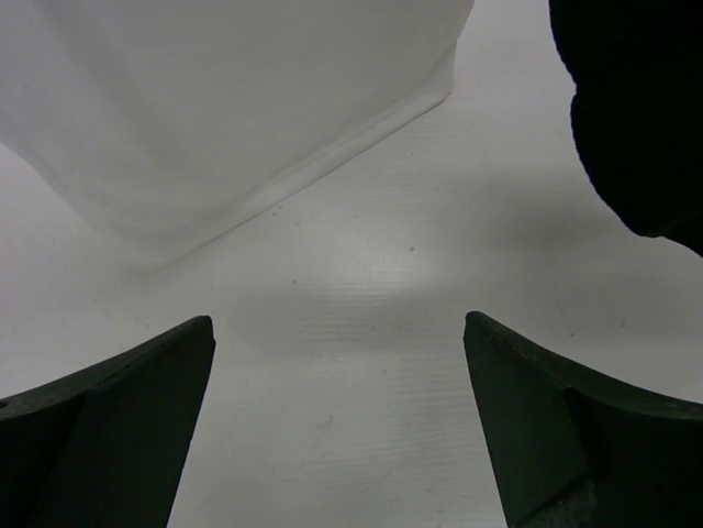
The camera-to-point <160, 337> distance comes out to 12 centimeters.
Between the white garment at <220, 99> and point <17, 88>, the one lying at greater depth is the white garment at <220, 99>.
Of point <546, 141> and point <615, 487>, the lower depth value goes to point <615, 487>.
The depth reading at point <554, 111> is 35 centimeters.
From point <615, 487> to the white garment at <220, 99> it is 19 centimeters.
